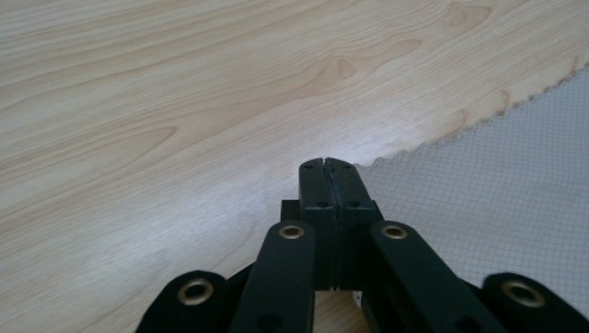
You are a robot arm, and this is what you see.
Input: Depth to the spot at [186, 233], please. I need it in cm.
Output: about 14 centimeters
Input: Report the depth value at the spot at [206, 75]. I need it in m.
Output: about 0.18 meters
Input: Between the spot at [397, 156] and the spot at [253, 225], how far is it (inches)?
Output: about 3 inches
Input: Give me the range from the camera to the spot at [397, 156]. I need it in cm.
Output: about 16 centimeters
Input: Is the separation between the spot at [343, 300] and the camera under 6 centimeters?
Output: nope
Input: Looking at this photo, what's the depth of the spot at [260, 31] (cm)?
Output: about 20 centimeters
